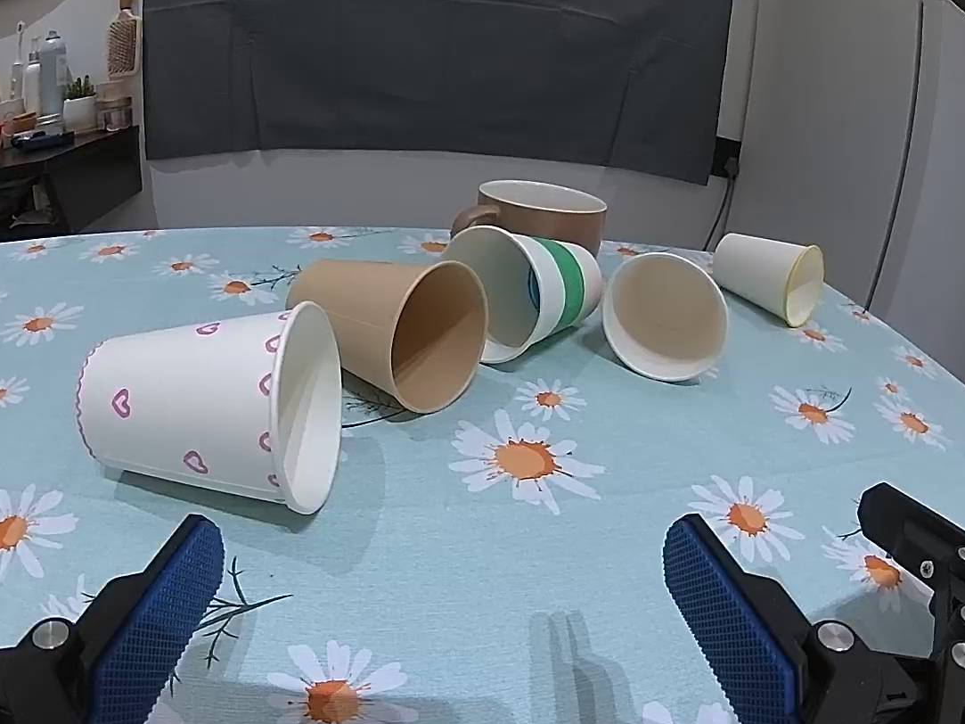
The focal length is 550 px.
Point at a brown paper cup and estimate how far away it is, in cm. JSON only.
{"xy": [395, 306], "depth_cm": 22.2}
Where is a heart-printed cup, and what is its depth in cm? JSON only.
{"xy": [236, 407], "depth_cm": 15.9}
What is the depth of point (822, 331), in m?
0.41
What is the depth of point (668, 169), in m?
1.03
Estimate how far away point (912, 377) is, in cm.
35.0
